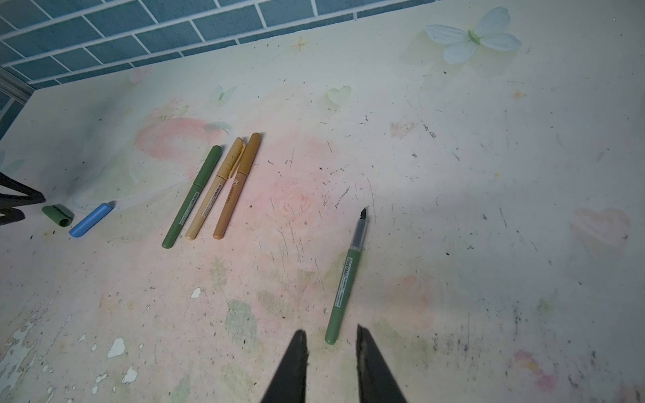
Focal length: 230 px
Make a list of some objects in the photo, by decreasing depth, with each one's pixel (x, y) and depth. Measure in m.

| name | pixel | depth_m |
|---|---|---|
| blue pen cap | [100, 212] | 0.317 |
| green pen cap | [201, 179] | 0.298 |
| green marker pen | [201, 180] | 0.297 |
| tan marker pen | [227, 167] | 0.296 |
| tan marker pen | [247, 158] | 0.293 |
| green marker pen | [349, 272] | 0.213 |

